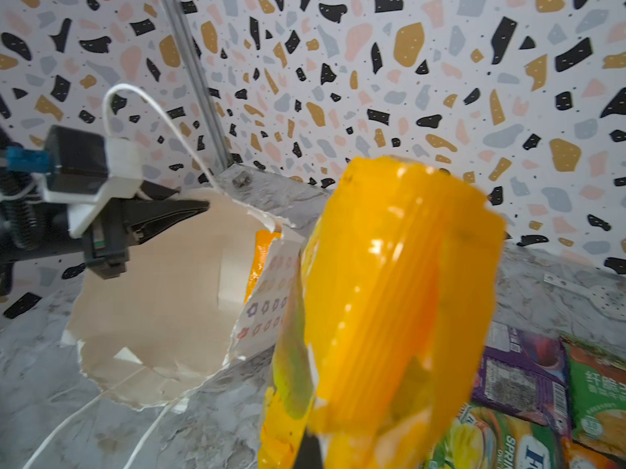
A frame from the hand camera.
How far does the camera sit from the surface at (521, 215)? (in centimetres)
Close to 54.1 centimetres.
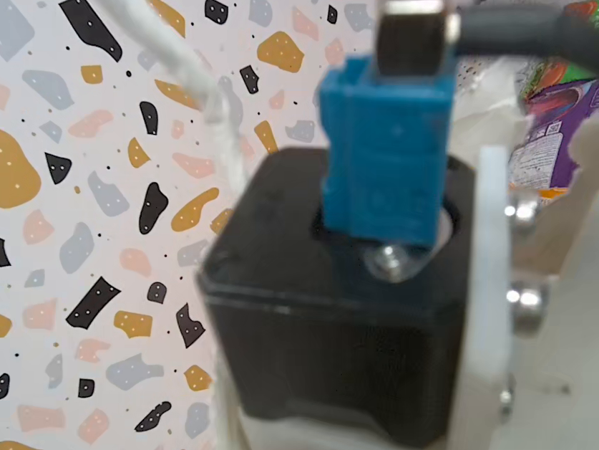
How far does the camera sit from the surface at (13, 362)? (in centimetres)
Close to 44.5 centimetres.
